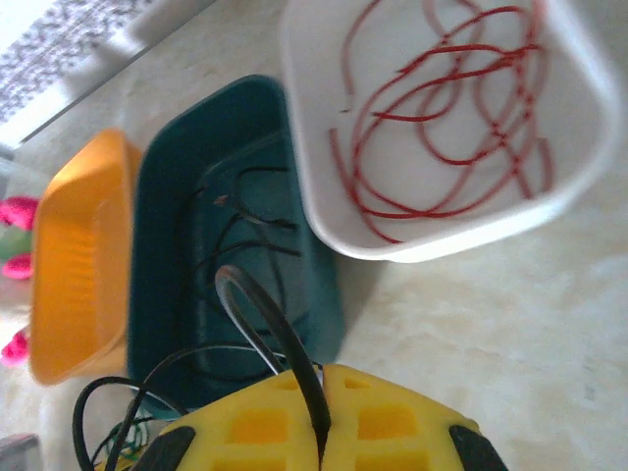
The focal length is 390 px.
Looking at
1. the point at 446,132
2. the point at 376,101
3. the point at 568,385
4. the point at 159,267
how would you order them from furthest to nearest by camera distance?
1. the point at 159,267
2. the point at 376,101
3. the point at 446,132
4. the point at 568,385

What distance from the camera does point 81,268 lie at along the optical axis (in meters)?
0.44

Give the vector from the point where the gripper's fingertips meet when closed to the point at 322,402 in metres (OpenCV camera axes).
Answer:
(0.001, -0.007, -0.027)

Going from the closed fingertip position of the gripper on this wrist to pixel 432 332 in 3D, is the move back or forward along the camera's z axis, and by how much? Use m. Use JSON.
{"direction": "forward", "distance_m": 0.149}

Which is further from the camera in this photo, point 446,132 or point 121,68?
point 121,68

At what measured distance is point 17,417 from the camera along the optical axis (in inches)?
18.35

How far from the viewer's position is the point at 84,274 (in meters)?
0.44

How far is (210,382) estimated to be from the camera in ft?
1.02

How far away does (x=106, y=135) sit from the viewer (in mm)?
406

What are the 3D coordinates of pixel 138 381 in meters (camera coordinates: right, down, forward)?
(-0.126, 0.102, 0.275)

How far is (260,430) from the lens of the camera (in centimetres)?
7.1

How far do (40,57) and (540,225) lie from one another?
0.69 metres

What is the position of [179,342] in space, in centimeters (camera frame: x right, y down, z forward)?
(-11.1, 8.5, 31.6)

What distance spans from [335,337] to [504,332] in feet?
0.33

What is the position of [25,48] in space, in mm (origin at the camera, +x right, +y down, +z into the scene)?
(-416, -275, 550)

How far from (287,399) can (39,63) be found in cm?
71.0

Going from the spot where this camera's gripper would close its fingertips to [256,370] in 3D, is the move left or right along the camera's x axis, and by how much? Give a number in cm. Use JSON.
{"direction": "left", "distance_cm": 4.5}

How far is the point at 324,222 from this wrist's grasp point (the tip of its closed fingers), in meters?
0.14

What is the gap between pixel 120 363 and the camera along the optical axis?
35.7 cm

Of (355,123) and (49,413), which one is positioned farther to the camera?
(49,413)

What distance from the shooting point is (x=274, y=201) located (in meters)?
0.34

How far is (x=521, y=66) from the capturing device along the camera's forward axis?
25.0 cm

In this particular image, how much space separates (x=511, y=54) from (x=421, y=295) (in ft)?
0.57

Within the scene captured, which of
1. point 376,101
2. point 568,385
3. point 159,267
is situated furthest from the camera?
point 159,267

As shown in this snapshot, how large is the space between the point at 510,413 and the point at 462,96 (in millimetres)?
205

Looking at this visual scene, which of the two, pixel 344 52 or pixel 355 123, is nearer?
pixel 355 123

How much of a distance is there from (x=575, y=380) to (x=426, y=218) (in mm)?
123
